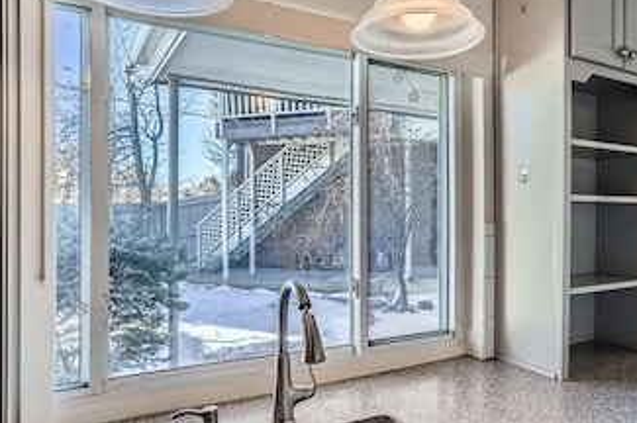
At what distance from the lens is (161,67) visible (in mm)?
1648

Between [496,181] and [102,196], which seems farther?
[496,181]

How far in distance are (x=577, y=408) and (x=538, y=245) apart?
1.91 feet

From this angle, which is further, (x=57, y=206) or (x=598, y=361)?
(x=598, y=361)

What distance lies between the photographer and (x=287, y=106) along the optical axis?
71.8 inches

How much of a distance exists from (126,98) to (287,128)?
50cm

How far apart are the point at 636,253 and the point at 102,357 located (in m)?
1.98

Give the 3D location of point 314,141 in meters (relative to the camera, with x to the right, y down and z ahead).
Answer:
(0.00, -0.24, 1.87)

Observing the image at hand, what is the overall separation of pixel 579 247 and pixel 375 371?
3.53 feet

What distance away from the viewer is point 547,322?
1.81 metres

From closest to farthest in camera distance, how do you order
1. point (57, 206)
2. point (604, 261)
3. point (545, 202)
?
point (57, 206), point (545, 202), point (604, 261)

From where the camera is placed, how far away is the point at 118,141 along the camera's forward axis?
160 cm

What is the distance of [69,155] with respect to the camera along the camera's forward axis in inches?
60.2

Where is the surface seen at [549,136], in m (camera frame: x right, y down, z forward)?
(0.82, -0.26, 1.79)

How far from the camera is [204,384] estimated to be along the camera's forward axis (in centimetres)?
165

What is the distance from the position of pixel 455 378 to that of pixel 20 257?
1363 millimetres

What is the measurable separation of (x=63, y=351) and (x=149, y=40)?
913 millimetres

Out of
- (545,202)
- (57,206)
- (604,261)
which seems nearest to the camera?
(57,206)

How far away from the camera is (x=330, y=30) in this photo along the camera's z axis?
1.72 metres

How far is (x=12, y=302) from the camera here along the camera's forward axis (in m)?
1.36

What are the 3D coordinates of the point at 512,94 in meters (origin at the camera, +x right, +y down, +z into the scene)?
(0.74, -0.44, 1.96)

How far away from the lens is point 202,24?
160 cm

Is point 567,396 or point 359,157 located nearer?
point 567,396
